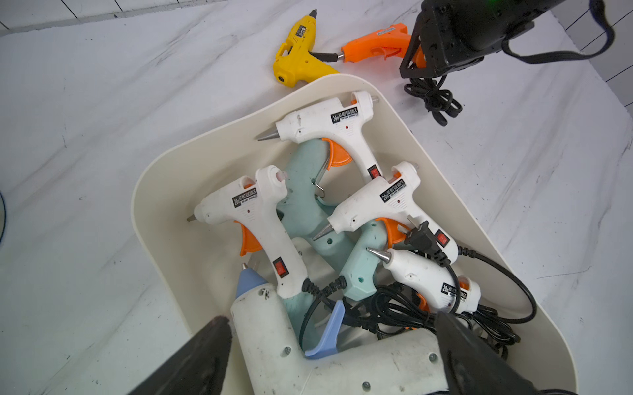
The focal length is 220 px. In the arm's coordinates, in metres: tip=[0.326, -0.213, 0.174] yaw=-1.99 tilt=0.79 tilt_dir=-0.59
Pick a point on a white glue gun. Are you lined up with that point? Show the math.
White glue gun: pixel (383, 199)
Going straight down, the gripper lands at: (306, 297)
Gap right in the picture ≈ 0.070 m
Gap up in the picture ≈ 0.081 m
Picture right, in the arm's axes = (cos(yaw), sin(yaw)) = (cos(-1.99), sin(-1.99)) = (-0.407, -0.913)
Picture up, in the arm's axes = (-sin(yaw), cos(yaw)) = (0.913, -0.407)
Move = gap right × picture right + gap up × picture up = 0.070 × (-0.407, -0.913) + 0.081 × (0.913, -0.407) = (0.045, -0.097) m
Target = tip + move = (0.326, -0.213) + (0.045, -0.097) = (0.371, -0.310) m
Distance to move = √(0.045² + (-0.097)²) = 0.107 m
Lined up (within 0.02 m)? 0.107 ≥ 0.02, so no
